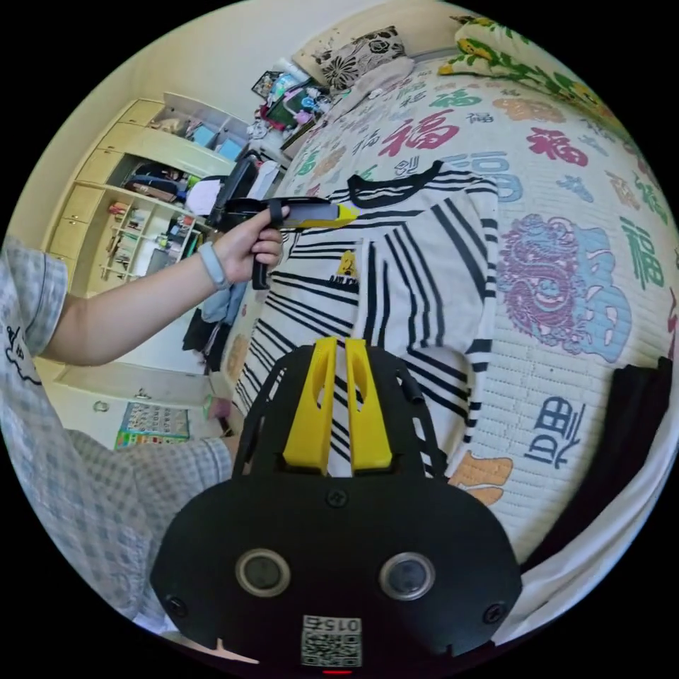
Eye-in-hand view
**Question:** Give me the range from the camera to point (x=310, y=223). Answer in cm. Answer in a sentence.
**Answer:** In this image, the depth of point (x=310, y=223) is roughly 23cm.

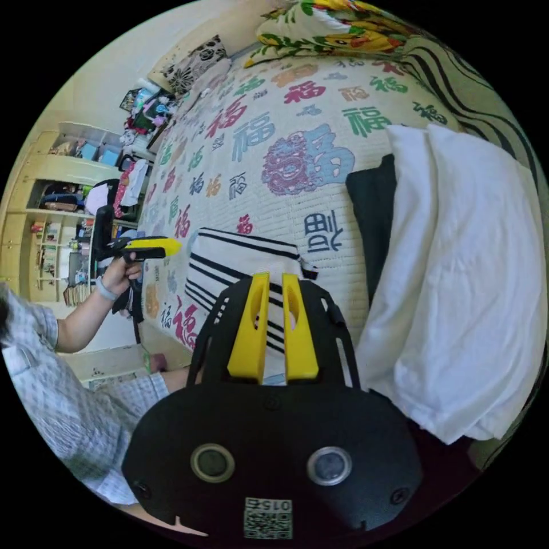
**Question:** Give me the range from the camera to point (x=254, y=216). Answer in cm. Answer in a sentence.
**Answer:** In this image, the depth of point (x=254, y=216) is roughly 29cm.

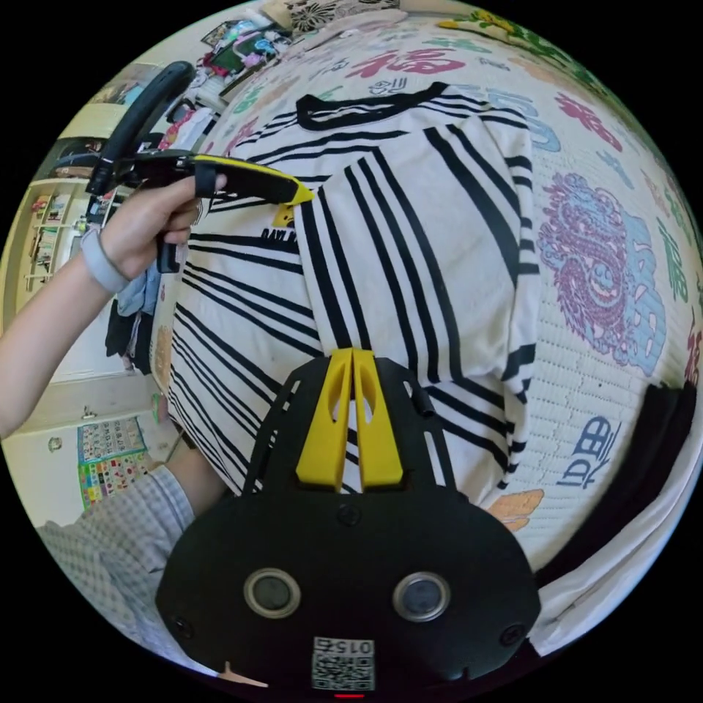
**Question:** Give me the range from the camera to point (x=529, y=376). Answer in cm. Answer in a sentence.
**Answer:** In this image, the depth of point (x=529, y=376) is roughly 10cm.

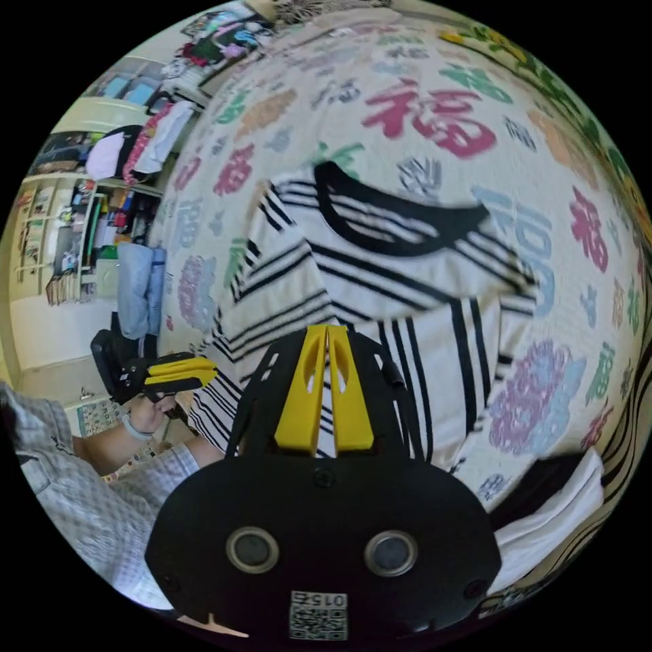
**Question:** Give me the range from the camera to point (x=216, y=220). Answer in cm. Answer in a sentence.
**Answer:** In this image, the depth of point (x=216, y=220) is roughly 31cm.

